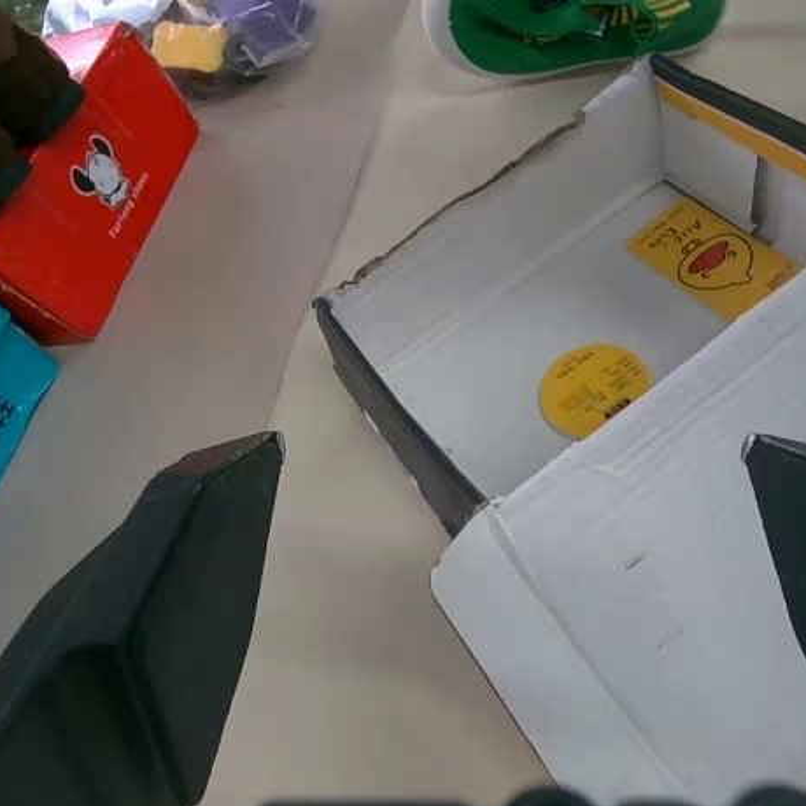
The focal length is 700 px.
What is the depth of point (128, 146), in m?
0.40
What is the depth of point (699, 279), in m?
0.26
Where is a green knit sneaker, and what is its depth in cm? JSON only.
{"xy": [500, 39], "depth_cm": 34.8}
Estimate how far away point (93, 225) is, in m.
0.38
